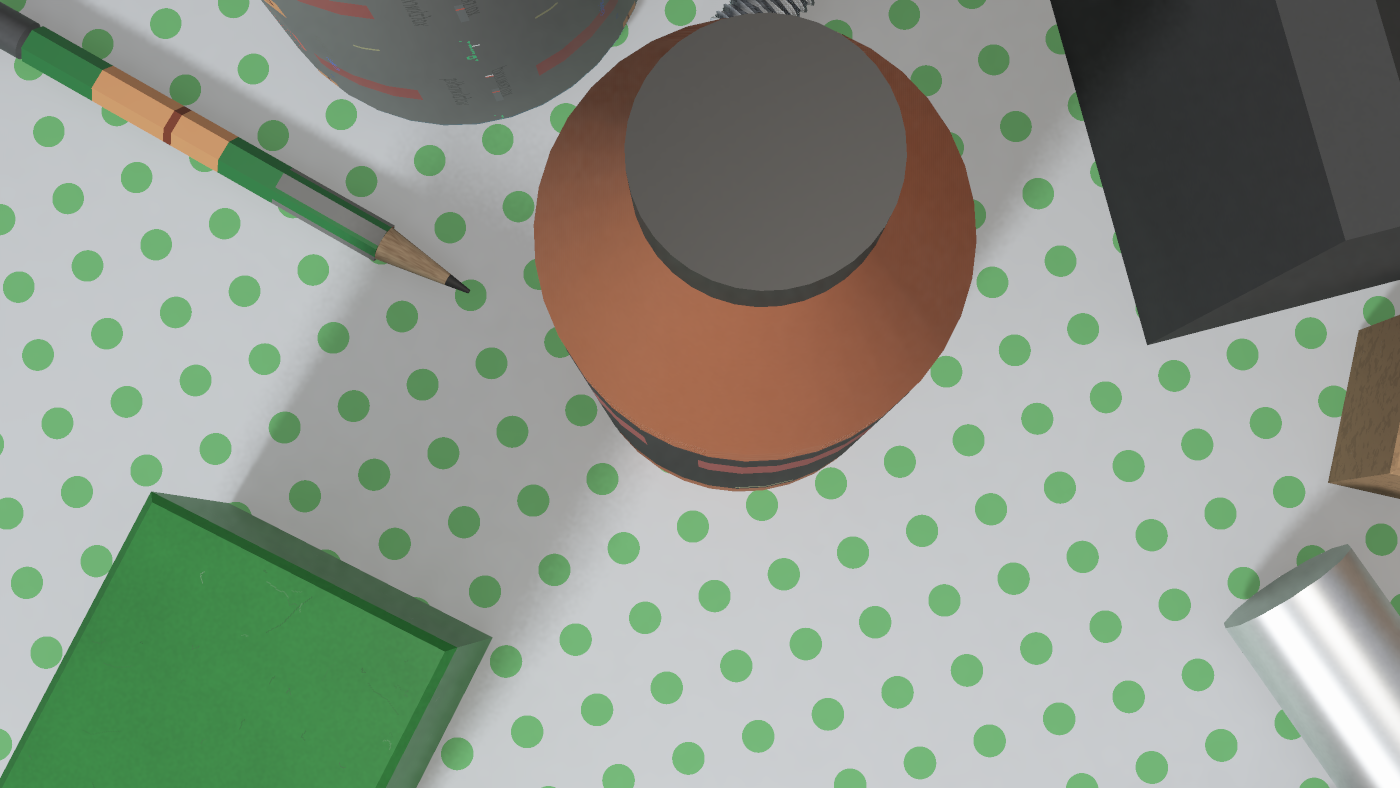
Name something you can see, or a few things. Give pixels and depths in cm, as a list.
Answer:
- pencil [214,146]: 37.9 cm

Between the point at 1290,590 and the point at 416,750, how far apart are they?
0.156m

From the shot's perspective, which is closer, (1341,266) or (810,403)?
(810,403)

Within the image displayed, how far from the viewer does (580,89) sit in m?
0.388

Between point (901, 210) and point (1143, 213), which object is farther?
point (1143, 213)

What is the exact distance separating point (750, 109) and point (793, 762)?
189 mm

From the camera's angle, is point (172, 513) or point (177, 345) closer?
point (172, 513)

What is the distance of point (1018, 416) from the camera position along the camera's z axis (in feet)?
1.252

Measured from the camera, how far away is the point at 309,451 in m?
0.382

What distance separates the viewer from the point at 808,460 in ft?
0.981

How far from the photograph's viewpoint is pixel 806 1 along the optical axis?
378 mm

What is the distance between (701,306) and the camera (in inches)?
9.28

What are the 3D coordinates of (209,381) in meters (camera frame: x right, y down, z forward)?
(-0.093, -0.002, 0.383)

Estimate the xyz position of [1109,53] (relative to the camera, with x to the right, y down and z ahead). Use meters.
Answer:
(0.072, -0.060, 0.355)

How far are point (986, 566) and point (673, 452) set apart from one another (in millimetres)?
105

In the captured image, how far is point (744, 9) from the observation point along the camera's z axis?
1.230ft

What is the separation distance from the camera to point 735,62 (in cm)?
21.5

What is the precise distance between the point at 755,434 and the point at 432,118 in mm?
144
